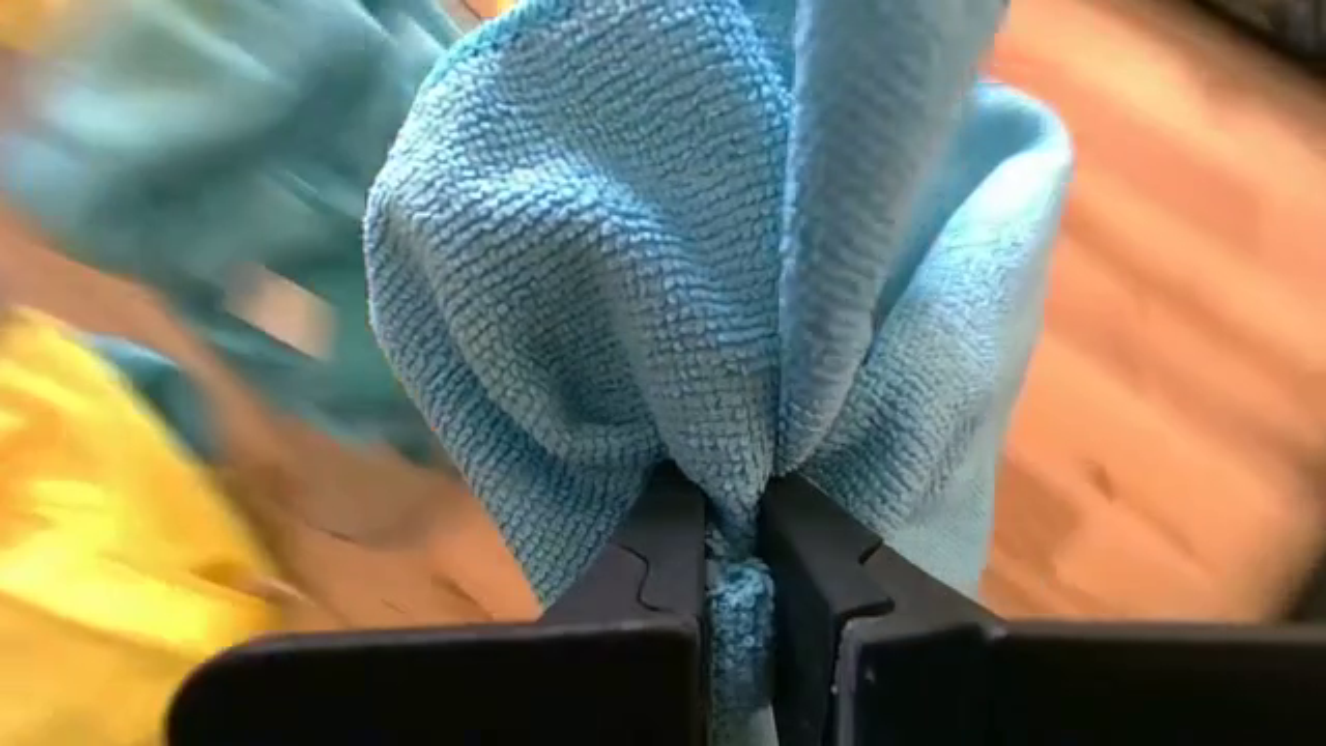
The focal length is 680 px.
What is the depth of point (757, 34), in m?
0.093
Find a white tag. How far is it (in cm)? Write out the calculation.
Position in the image: (270, 301)
Edge pixels: (272, 336), (297, 286)
Size in pixels = √((297 − 272)² + (336 − 286)²) = 56 px
Actual size ≈ 2.0 cm
Depth = focal length × actual size ÷ size in pixels = 680 × 2.0 ÷ 56 = 24.3 cm
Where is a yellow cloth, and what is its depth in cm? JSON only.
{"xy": [131, 556], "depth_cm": 29.4}
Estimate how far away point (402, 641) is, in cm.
3.5
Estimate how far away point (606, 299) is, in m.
0.091
